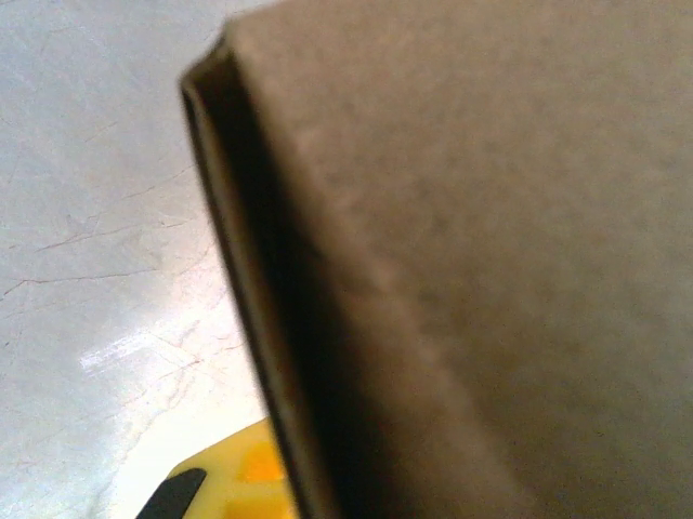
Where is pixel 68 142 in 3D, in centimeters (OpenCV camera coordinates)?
(-12.6, -5.5, 19.5)

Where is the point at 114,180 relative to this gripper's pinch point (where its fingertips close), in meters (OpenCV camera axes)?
(-0.113, -0.075, 0.117)

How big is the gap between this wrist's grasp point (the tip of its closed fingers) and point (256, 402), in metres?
0.224

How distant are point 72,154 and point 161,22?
7.6cm

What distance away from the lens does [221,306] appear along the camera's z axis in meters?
0.262

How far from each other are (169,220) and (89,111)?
0.207 ft

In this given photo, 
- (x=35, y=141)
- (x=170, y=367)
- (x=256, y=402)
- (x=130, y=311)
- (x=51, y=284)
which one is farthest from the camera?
(x=256, y=402)

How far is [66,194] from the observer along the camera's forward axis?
0.658 feet

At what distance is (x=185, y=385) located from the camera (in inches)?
10.44

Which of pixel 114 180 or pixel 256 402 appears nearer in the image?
pixel 114 180

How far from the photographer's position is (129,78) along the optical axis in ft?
0.656

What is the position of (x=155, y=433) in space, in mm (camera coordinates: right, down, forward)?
(-116, 108, 264)

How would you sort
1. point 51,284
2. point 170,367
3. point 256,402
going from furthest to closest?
point 256,402 → point 170,367 → point 51,284

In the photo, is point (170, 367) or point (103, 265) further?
point (170, 367)

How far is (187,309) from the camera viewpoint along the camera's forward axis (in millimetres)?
251

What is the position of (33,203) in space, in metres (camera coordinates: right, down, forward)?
(-0.142, -0.026, 0.195)

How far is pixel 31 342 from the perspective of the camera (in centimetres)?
21.2

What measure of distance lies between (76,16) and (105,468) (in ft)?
0.799

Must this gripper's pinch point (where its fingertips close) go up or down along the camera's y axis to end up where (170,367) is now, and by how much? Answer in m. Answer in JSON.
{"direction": "down", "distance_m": 0.029}

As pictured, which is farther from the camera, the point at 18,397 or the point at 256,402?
the point at 256,402

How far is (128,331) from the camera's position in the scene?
236 millimetres

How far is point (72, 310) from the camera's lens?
0.713 ft

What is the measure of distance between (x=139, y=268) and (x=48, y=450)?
0.371 feet

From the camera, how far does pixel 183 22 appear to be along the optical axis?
0.672 ft

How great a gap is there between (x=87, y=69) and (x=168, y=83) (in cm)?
3.5
